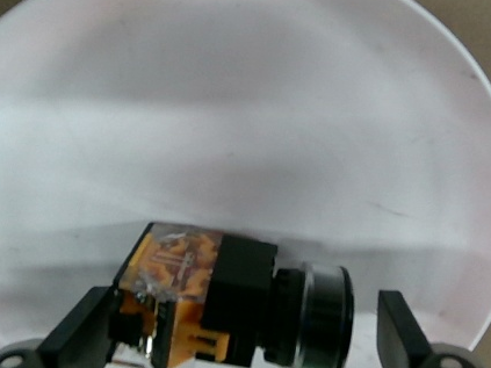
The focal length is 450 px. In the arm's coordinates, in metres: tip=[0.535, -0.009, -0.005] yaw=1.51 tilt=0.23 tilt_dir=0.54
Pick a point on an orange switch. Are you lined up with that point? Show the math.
Orange switch: pixel (231, 304)
Spot straight below the gripper: (250, 301)
Error right in the picture ≈ -0.008 m
Error up in the picture ≈ 0.027 m
Picture right, in the arm's axes = (cos(yaw), sin(yaw)) = (cos(1.51), sin(1.51)) = (0.061, 0.998)
Picture up, in the arm's axes = (-sin(yaw), cos(yaw)) = (-0.998, 0.061)
Move = error right × picture right + error up × picture up = -0.008 × (0.061, 0.998) + 0.027 × (-0.998, 0.061) = (-0.027, -0.006) m
Goal = tip + move = (0.535, -0.009) + (-0.027, -0.006) = (0.508, -0.015) m
Length of the move = √((-0.027)² + (-0.006)²) = 0.028 m
Lined up (within 0.02 m)? 0.028 ≥ 0.02, so no
